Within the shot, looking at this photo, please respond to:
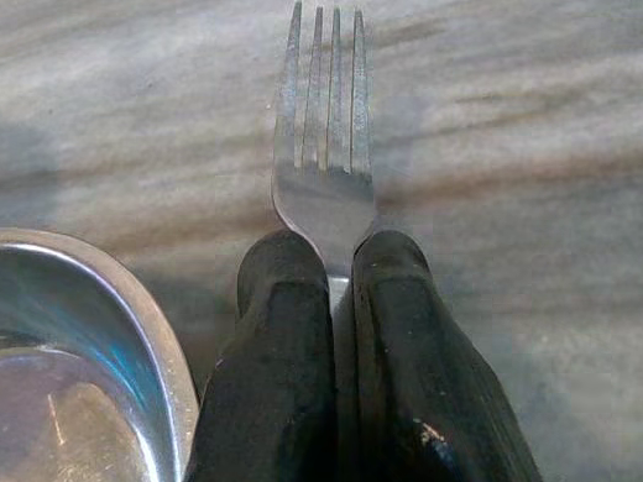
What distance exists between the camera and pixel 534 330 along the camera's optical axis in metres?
0.097

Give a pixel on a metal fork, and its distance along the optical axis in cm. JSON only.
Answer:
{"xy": [325, 124], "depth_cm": 14.2}

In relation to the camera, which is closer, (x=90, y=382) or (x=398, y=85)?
(x=90, y=382)

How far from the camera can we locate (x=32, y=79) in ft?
0.663

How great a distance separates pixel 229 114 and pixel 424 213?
0.074m

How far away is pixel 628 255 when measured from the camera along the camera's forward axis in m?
0.102

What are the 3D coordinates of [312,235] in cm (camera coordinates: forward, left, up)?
(11.6, 0.2, 0.1)

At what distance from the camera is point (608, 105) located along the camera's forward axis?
0.125 metres

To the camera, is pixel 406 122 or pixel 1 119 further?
pixel 1 119

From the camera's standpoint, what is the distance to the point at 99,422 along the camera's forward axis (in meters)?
0.112

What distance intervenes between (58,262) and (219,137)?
6.2cm

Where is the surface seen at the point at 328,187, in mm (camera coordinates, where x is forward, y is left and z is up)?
(126, -1, 14)

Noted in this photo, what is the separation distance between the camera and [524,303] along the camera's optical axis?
0.330ft

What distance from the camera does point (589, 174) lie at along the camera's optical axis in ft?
0.375

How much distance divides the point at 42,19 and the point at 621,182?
0.258 metres

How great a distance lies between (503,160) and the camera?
4.81 inches

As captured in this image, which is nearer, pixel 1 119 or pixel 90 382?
pixel 90 382

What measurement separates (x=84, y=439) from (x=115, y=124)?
0.105 meters
